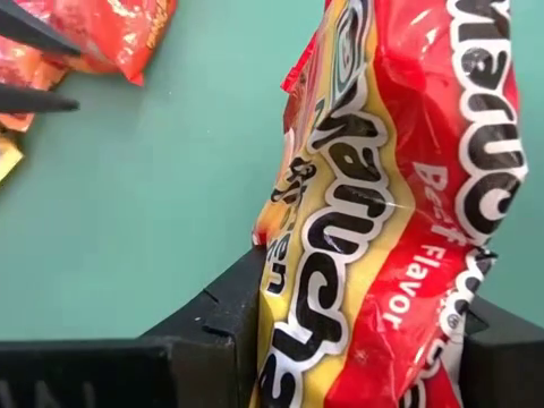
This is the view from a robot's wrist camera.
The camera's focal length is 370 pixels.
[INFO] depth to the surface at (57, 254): 27.2 cm.
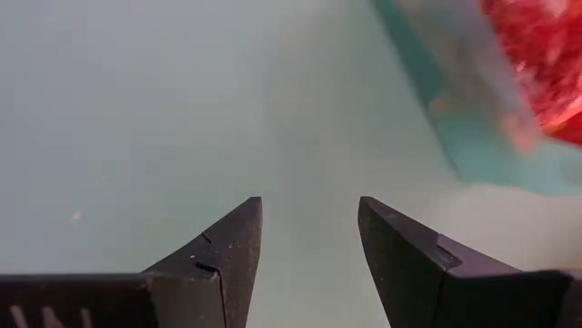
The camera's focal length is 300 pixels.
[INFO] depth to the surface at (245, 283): 8.2 cm.
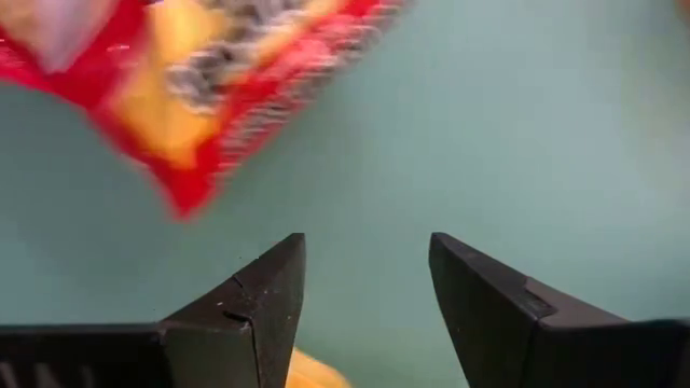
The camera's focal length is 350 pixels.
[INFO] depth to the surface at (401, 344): 16.0 cm.
